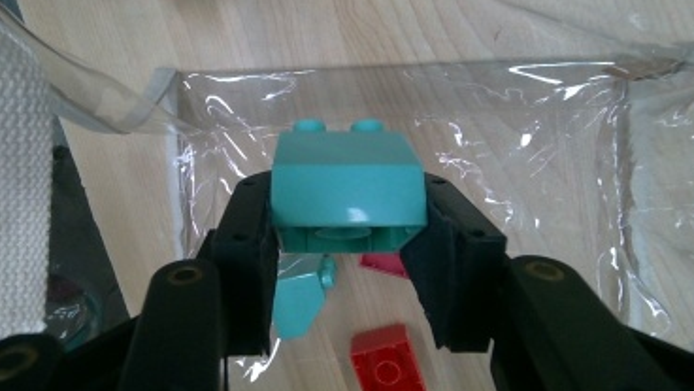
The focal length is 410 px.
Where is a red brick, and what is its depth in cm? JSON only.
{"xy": [389, 363], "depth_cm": 20.9}
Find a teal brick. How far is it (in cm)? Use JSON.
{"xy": [346, 189], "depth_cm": 8.9}
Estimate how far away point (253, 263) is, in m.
0.07
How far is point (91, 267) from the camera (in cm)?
25.1
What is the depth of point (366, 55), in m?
0.21
